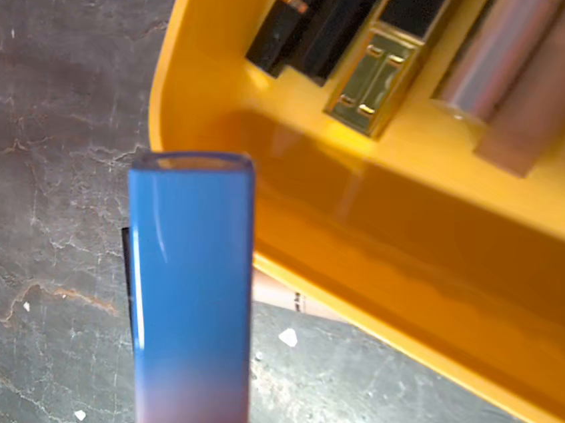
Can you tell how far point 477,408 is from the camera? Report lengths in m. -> 0.214 m
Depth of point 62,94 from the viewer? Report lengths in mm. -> 274 mm
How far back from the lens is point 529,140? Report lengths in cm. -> 18.7 cm
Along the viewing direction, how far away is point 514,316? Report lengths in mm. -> 202 mm
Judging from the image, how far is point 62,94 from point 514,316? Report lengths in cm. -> 27.0 cm
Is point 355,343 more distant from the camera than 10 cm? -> Yes
